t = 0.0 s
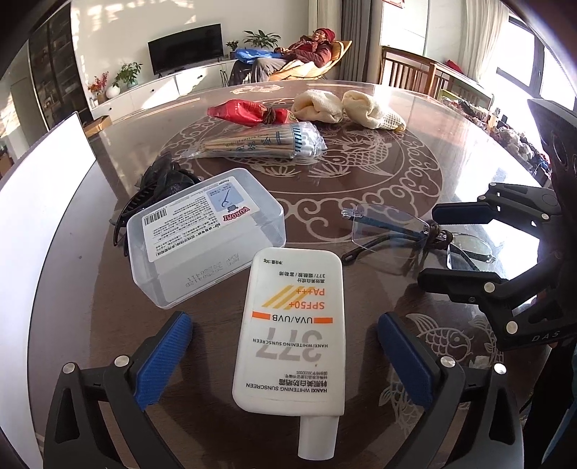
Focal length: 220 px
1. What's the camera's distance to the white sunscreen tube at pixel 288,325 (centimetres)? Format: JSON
{"result_cm": 9.6}
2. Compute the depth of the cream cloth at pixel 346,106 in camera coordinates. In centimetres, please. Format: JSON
{"result_cm": 24.2}
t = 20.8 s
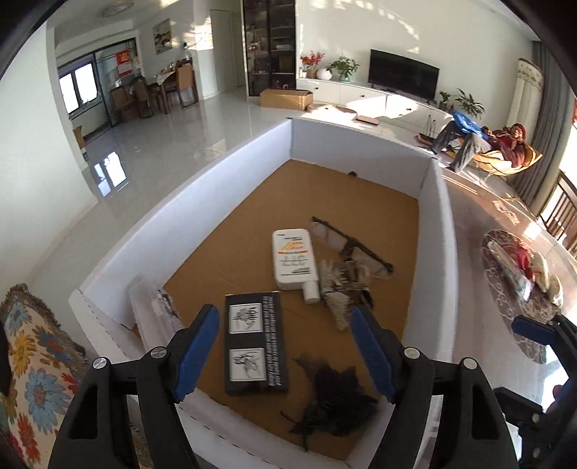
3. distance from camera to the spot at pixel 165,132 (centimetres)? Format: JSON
{"result_cm": 228.0}
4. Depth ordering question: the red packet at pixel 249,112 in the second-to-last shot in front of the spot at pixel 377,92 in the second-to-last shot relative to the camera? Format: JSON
{"result": true}
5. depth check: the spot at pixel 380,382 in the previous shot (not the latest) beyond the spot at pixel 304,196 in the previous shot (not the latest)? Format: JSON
{"result": false}
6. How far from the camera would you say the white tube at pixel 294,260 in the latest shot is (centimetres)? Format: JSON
{"result_cm": 25.8}
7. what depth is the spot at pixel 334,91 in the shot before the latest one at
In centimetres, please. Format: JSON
{"result_cm": 39.9}
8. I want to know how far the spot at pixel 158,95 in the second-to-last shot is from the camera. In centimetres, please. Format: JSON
{"result_cm": 180.4}
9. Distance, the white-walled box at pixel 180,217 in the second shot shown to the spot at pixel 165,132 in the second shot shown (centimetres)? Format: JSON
{"result_cm": 286.2}
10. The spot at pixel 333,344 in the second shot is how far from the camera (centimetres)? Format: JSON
{"result_cm": 21.2}
